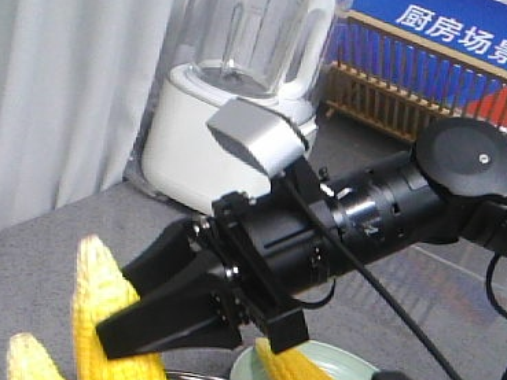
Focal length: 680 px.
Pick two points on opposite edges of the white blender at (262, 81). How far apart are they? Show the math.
Real size ≈ 20.1 cm
Edges: (177, 56), (312, 96)
Size in the image = √((312 - 177)² + (96 - 56)²) = 141 px
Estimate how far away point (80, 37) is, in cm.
74.9
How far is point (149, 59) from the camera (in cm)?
86.2
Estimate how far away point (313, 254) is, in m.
0.36
